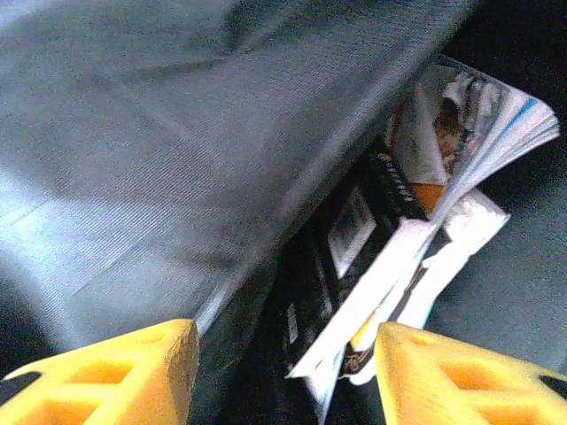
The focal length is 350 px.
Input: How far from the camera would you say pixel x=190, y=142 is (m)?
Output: 0.112 m
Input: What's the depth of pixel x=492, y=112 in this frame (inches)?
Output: 4.7 in
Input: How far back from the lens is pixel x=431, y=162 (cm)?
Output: 13.5 cm
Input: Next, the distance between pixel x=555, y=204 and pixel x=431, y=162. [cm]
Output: 7.8 cm
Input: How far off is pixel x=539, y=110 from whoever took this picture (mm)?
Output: 119 mm
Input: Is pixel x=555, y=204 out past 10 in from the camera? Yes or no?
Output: No
